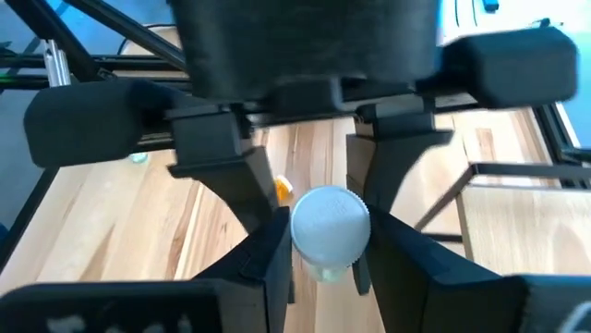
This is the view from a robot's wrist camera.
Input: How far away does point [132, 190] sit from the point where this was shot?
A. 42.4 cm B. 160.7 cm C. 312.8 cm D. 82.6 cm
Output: A
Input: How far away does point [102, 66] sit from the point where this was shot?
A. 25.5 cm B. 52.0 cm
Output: B
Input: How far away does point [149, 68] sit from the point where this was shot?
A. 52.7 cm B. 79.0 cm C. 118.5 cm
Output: A
